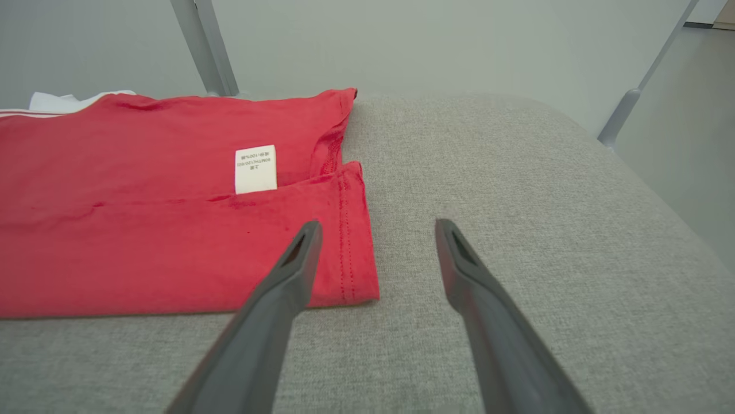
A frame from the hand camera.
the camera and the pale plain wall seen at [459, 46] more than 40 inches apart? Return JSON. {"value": false}
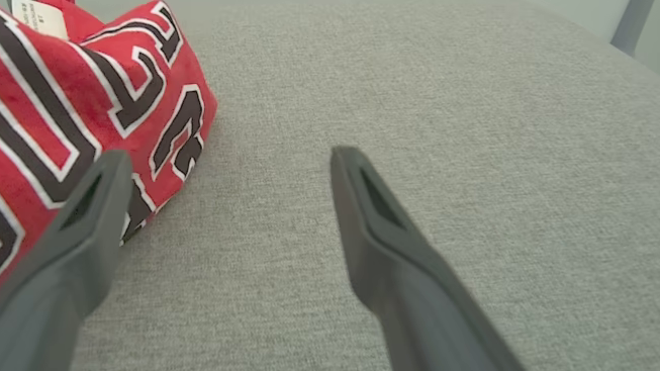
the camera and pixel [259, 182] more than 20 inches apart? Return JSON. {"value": false}
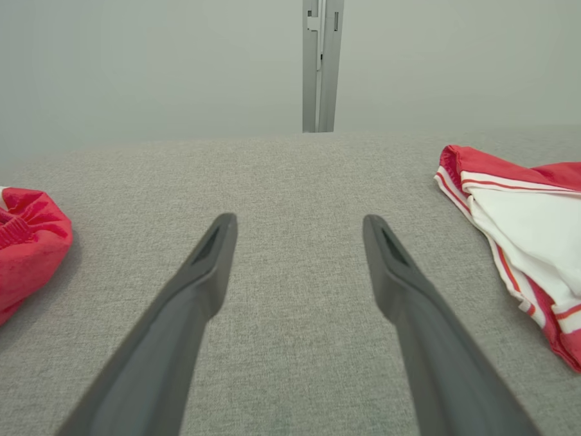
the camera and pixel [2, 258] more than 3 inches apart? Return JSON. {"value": true}
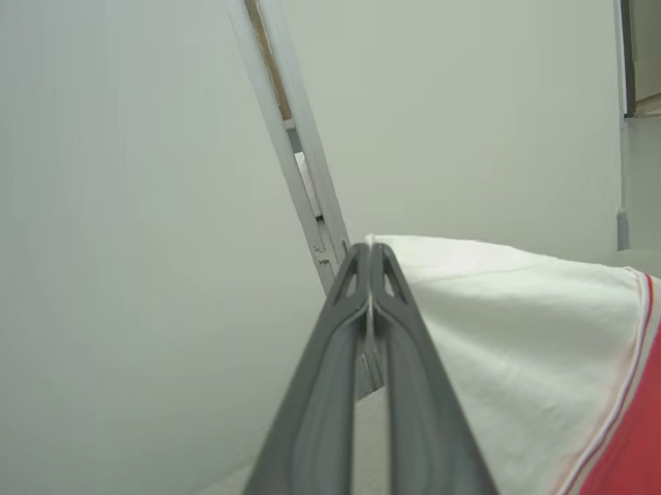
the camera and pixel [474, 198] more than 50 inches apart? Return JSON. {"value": false}
